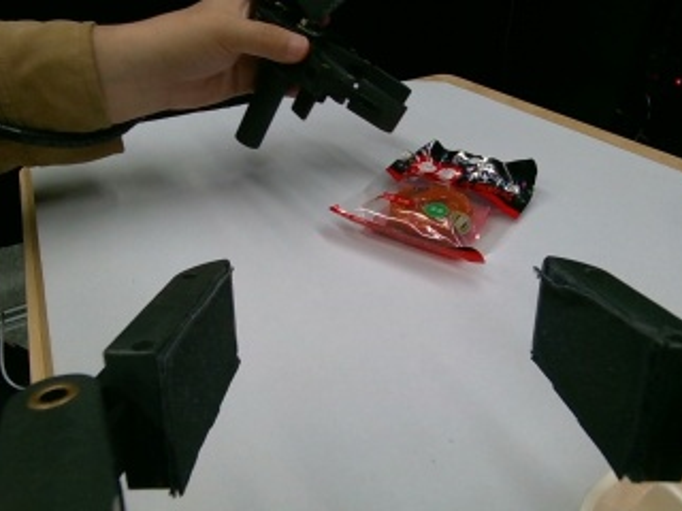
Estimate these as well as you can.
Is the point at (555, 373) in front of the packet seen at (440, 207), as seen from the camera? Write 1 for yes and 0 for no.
1
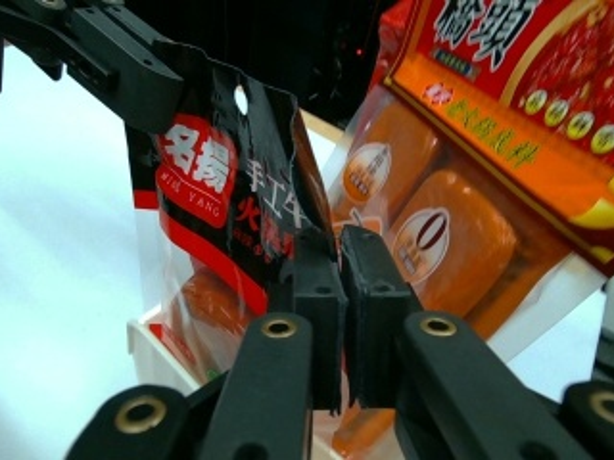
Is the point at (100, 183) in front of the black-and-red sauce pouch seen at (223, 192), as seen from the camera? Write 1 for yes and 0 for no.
0
